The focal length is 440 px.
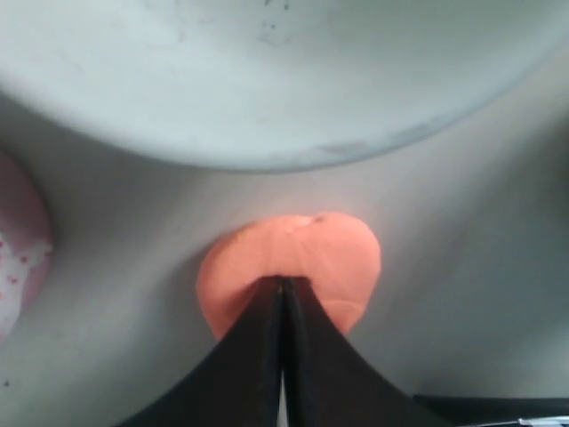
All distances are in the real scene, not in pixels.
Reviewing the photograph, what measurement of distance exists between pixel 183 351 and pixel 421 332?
0.08 metres

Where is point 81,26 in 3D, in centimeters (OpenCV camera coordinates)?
(-3.5, -2.9, 7.7)

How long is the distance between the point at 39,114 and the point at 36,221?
0.06 metres

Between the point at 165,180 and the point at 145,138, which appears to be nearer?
the point at 145,138

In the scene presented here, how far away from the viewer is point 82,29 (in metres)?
0.08

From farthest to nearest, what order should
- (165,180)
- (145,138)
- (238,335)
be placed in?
(165,180), (238,335), (145,138)

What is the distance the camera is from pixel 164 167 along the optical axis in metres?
0.12

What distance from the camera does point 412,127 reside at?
70 millimetres

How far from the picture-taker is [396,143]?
7.0 cm

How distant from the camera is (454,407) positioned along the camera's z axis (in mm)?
146

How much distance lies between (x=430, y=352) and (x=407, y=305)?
0.067 ft

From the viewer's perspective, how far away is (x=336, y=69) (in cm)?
8.8

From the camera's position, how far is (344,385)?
0.227ft

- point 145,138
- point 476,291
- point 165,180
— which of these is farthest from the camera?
point 476,291

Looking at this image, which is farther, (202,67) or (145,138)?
(202,67)

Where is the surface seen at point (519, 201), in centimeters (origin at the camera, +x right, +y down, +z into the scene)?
(7.3, 0.2, 13.6)

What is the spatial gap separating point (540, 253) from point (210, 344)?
109 mm

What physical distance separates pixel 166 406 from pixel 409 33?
79 mm

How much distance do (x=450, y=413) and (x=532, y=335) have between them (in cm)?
3.8

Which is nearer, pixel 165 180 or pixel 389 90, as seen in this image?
pixel 389 90

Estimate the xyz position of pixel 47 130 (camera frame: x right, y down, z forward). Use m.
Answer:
(-0.061, -0.016, 0.115)

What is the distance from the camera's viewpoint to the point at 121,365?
0.14m

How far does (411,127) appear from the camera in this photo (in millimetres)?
70
